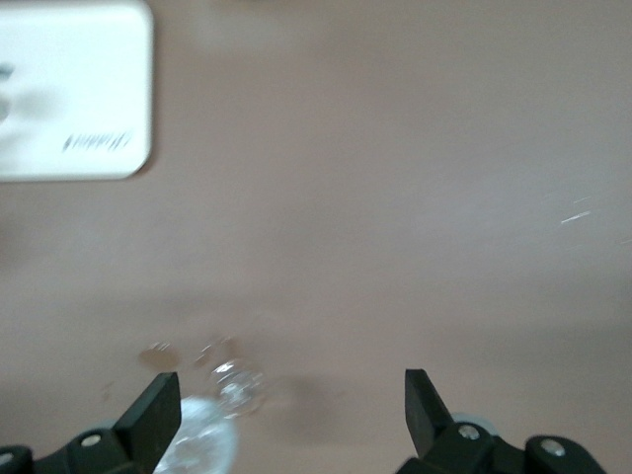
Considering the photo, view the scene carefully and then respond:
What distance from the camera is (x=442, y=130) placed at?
1.493ft

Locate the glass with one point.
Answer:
[212,434]

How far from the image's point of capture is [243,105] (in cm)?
47.4

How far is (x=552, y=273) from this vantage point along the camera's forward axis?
0.439 metres

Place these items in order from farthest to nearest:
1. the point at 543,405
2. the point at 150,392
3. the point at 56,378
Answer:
the point at 56,378 → the point at 543,405 → the point at 150,392

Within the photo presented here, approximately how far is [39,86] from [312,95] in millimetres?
356

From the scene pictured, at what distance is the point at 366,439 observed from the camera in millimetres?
447

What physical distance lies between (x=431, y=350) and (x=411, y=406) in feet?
1.072

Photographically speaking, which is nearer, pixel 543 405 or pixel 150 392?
pixel 150 392

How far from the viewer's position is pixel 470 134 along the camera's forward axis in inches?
17.81

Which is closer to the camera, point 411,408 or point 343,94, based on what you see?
point 411,408

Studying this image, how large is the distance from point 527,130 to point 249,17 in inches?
14.49

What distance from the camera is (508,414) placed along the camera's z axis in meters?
0.436

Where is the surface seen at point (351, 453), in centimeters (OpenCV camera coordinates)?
(3.9, 25.4, 44.8)

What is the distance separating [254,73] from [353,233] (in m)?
0.234

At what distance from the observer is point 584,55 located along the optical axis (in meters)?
0.446

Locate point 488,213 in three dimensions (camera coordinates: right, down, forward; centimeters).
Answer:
(20.0, -2.9, 44.7)

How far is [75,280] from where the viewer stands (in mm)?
480
